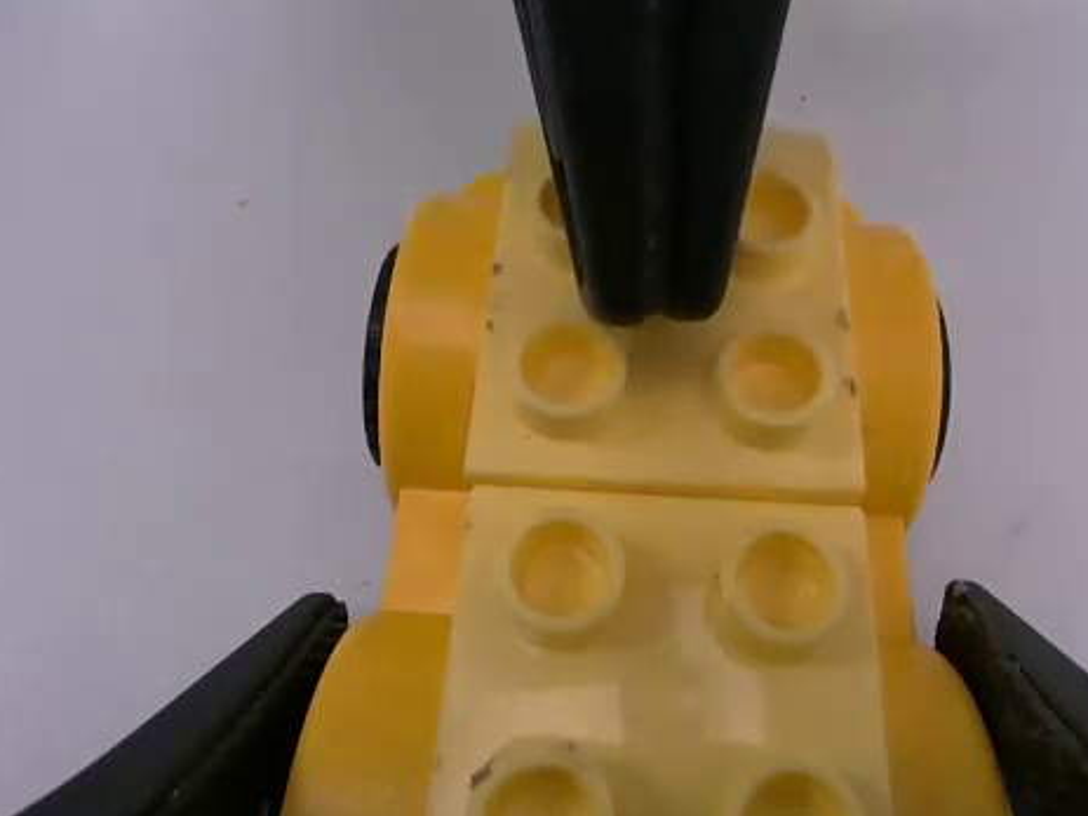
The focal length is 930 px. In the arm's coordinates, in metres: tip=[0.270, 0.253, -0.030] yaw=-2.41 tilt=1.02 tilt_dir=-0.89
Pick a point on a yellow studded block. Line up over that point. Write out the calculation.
Yellow studded block: pixel (663, 690)
Spot straight below the gripper: (634, 645)
Gap right in the picture ≈ -0.001 m
Gap up in the picture ≈ -0.010 m
Picture right, in the arm's axes = (cos(yaw), sin(yaw)) = (cos(-2.41), sin(-2.41)) = (-0.744, -0.668)
Picture up, in the arm's axes = (-sin(yaw), cos(yaw)) = (0.668, -0.744)
Move = gap right × picture right + gap up × picture up = -0.001 × (-0.744, -0.668) + (-0.010) × (0.668, -0.744) = (-0.006, 0.008) m
New position = tip + move = (0.270, 0.253) + (-0.006, 0.008) = (0.264, 0.261) m
Distance to move = √((-0.006)² + 0.008²) = 0.010 m
Lined up before the move (within 0.02 m)? 0.010 < 0.02, so yes
